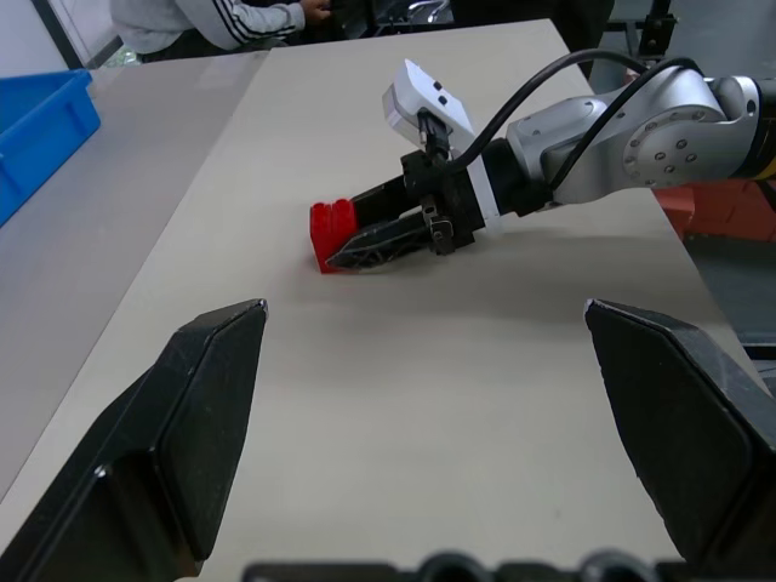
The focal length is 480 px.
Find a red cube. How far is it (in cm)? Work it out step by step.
Pixel: (332, 230)
Edge pixels: (311, 239), (354, 233)
Apparent size = √((354 − 311)² + (239 − 233)²) = 43 px
Actual size ≈ 2.8 cm
Distance from the camera = focal length × actual size / apparent size = 480 × 2.8 / 43 = 31.3 cm
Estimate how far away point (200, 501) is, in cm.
6.8
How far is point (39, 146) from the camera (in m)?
0.462
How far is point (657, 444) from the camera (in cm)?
7.7
